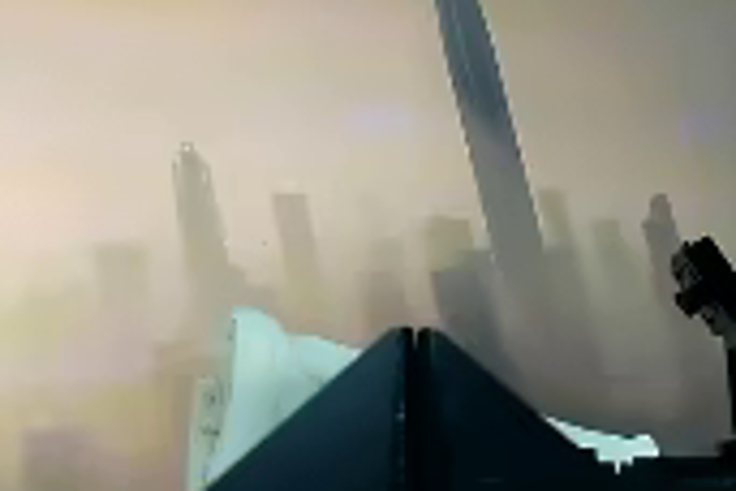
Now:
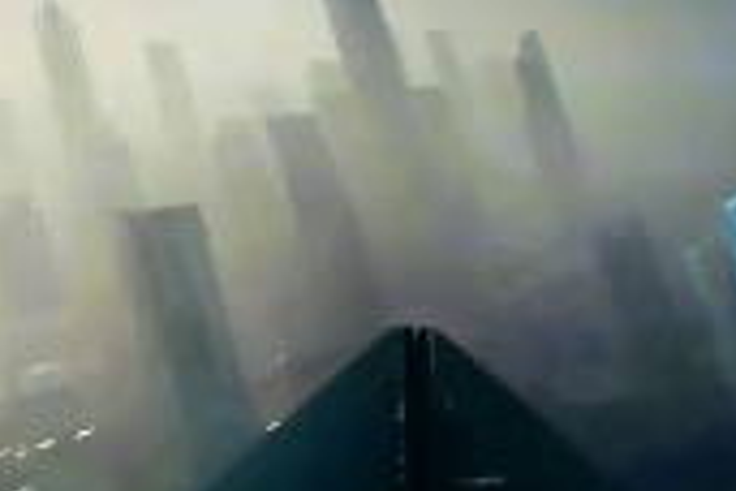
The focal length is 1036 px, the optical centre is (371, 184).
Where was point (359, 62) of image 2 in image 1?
[505, 224]
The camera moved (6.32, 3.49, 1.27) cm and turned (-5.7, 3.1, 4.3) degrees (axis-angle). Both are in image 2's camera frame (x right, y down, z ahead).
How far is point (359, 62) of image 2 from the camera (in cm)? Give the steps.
Same point in image 1: (505, 224)
Lens distortion: small
With the camera's turn undone = (505, 224) rotated by (5.7, -3.1, -4.3) degrees = (447, 113)
Parallax in x = 447 − 359 = 88 px
Pixels from centre = 447 − 371 = 76 px
Depth = (focal length × move right − pixels from centre × move ahead) / parallax = (1036 × 6.32 − 76 × 1.27) / 88 = (6547.52 − 96.52) / 88 = 6451 / 88 = 73.3 cm
